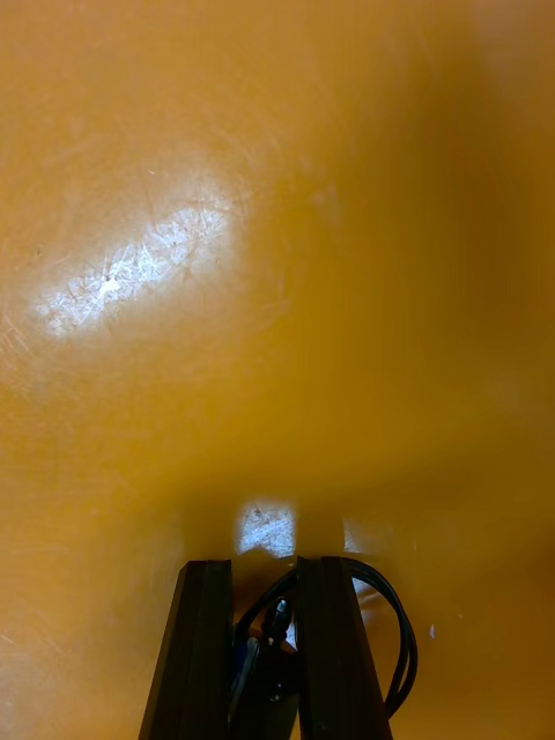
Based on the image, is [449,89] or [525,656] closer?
[449,89]

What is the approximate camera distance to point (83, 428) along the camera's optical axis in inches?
3.61

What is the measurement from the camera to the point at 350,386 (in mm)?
89

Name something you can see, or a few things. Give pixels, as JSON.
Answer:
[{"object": "black cable", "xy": [404, 648]}]

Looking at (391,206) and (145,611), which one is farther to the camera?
(145,611)

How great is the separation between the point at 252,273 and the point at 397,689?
3.94 inches

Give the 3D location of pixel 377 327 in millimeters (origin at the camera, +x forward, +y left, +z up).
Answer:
(86, -21, 6)

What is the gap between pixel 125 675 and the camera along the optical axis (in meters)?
0.108

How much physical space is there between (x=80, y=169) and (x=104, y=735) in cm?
13.3

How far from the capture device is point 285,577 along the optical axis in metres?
0.100

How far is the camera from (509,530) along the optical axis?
0.096 m

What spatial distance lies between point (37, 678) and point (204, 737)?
0.069 m

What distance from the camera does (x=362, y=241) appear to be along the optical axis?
0.267ft

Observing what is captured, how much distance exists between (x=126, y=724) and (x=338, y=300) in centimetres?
11.6

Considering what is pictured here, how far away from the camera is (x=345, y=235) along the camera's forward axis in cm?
8.1

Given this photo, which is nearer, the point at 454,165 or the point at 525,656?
the point at 454,165

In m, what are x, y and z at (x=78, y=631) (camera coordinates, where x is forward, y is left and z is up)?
(0.105, 0.044, -0.064)

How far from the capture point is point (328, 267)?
83 mm
